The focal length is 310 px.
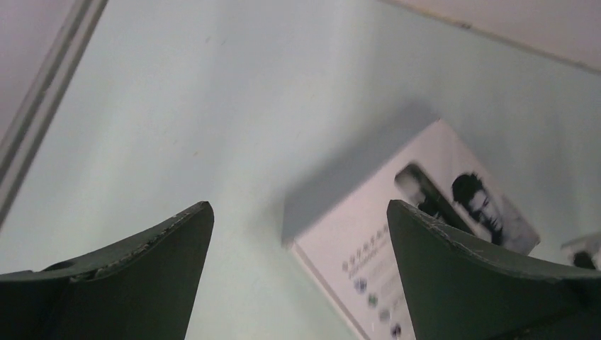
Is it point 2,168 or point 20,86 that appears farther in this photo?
point 20,86

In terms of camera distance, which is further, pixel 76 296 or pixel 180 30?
pixel 180 30

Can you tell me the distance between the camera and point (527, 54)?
580mm

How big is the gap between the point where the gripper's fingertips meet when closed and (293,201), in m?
0.253

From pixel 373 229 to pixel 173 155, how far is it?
25.9 cm

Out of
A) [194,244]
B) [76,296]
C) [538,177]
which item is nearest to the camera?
[76,296]

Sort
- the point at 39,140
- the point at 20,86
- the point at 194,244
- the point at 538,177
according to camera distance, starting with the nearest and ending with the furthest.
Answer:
the point at 194,244, the point at 39,140, the point at 20,86, the point at 538,177

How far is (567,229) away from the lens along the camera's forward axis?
48.9cm

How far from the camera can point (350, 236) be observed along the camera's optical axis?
0.343 m

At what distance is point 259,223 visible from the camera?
0.384 meters

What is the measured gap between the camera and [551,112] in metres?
0.552

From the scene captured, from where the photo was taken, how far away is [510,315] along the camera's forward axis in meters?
0.062

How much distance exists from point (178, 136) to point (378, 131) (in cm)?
28.0

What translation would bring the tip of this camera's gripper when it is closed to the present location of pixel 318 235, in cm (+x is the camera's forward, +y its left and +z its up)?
(18.5, -1.9, -5.2)

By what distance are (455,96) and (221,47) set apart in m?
0.384

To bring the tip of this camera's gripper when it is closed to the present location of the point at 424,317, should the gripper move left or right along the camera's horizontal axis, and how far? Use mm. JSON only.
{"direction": "right", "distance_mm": 44}

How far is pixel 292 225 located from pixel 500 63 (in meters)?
0.492

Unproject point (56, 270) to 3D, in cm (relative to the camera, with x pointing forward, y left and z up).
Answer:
(6.8, 5.6, -2.3)

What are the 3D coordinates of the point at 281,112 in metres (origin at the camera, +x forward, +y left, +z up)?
(0.431, 0.030, 0.082)

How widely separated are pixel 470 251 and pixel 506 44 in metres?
0.655

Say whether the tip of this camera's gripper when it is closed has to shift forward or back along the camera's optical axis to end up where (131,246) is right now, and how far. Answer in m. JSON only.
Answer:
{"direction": "back", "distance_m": 0.060}

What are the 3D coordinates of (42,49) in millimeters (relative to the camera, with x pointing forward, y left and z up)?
(409, 353, 163)

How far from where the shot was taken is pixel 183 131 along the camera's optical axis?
1.287 ft

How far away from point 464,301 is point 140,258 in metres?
0.088

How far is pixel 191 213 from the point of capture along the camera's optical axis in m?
0.123

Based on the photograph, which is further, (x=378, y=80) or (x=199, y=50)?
(x=378, y=80)

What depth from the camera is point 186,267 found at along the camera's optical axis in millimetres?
116
